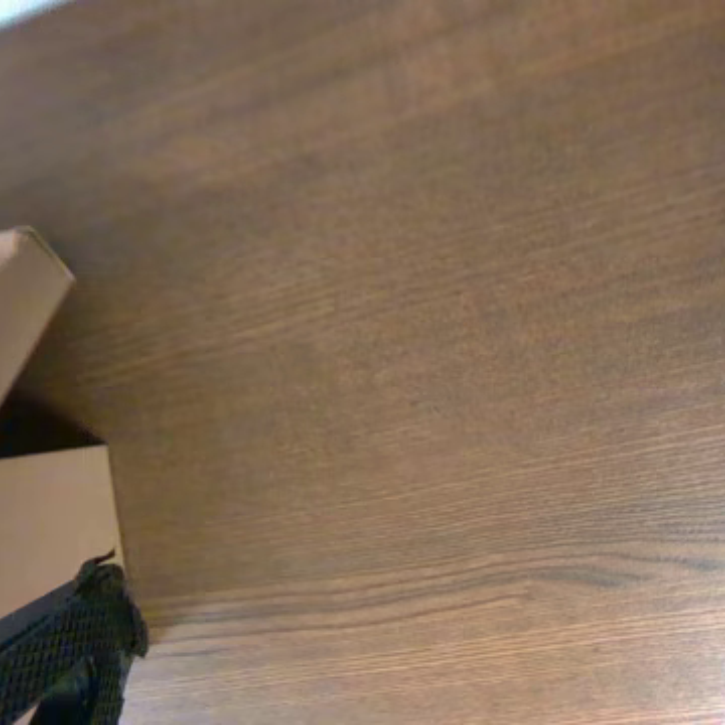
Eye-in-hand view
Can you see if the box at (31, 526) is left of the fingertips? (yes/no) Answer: yes
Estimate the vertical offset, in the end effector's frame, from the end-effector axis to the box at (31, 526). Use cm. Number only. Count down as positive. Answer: 14.8
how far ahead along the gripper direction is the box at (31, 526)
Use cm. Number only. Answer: 19.7
